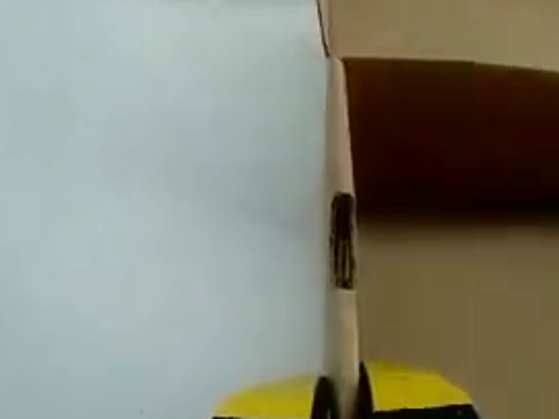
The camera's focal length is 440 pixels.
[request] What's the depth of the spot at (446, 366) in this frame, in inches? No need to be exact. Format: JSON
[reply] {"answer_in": 7}
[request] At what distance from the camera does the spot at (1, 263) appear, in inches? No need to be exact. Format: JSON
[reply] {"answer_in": 8}
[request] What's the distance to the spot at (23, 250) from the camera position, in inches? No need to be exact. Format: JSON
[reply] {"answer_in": 8}
